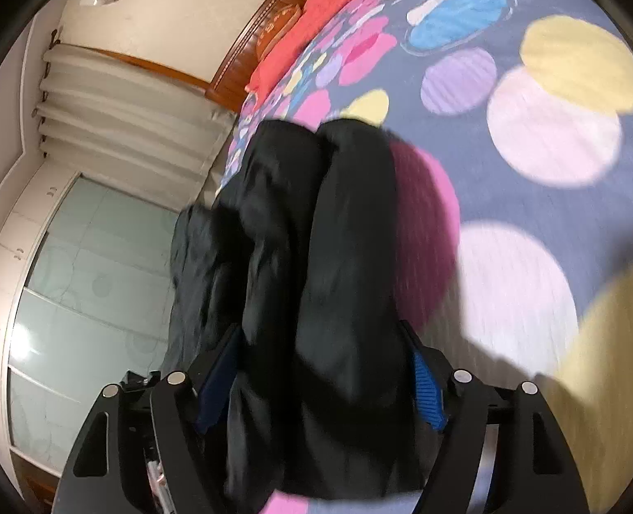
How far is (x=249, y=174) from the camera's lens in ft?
0.501

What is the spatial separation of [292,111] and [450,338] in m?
0.508

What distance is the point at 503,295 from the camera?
0.293 feet

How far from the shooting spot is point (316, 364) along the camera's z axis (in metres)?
0.103

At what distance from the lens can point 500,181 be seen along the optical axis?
0.329ft

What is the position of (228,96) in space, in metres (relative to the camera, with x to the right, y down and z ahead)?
(-0.622, -1.127, 1.431)

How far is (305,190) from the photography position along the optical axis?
0.143 m

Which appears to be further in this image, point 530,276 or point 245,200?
point 245,200

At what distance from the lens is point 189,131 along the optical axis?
1612 millimetres

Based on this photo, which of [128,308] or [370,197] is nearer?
[370,197]

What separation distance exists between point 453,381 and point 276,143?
0.531 ft

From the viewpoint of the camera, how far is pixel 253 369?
0.344 feet

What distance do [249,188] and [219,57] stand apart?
1.808m

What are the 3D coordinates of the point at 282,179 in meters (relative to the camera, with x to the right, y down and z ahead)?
(-0.020, -0.046, 0.144)

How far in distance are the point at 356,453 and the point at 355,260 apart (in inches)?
3.40

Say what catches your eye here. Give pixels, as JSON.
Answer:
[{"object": "glass wardrobe door", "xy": [91, 283]}]

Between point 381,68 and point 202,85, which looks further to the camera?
point 202,85

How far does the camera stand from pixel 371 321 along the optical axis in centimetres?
10.1
